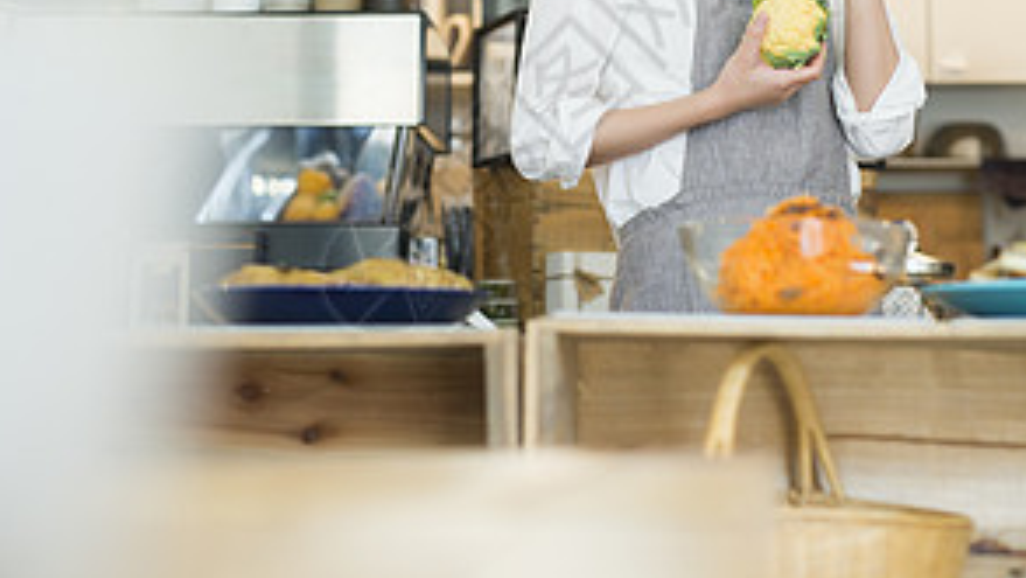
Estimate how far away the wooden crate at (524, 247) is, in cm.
331.6
